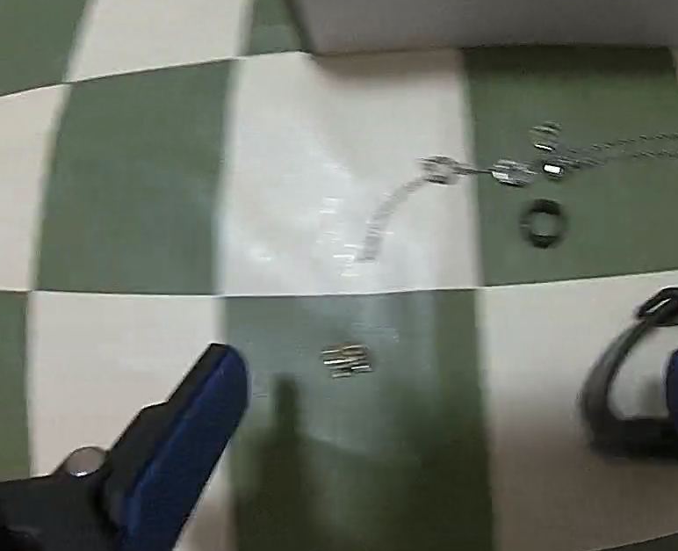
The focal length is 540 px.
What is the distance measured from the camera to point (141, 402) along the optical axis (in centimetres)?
15.8

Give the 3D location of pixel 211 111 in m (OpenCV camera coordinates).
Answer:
(-0.044, -0.053, 0.172)

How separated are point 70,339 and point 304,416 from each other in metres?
0.084

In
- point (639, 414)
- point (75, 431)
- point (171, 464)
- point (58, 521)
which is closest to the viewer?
point (58, 521)

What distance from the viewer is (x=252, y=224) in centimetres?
16.2

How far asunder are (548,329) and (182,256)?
11.1cm

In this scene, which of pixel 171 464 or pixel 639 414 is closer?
pixel 171 464

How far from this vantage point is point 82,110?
182 millimetres

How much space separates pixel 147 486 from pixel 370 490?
0.259 ft

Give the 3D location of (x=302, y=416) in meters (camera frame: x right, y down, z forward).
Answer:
(-0.011, 0.040, 0.150)

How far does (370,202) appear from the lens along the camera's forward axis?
0.157m

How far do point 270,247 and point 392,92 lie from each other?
0.061 m

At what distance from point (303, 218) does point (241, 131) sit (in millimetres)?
37

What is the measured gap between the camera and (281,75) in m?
0.170

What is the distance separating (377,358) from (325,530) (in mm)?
53

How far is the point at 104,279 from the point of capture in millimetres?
168

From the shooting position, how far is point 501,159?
0.500 feet

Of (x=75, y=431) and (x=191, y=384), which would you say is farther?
(x=75, y=431)

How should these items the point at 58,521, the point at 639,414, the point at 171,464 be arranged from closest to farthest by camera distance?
the point at 58,521
the point at 171,464
the point at 639,414

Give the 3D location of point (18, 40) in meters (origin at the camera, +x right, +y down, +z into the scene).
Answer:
(-0.153, -0.096, 0.198)

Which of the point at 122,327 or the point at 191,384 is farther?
the point at 122,327

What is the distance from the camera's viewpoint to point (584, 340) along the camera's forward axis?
0.140 meters

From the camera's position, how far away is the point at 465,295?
0.148 metres
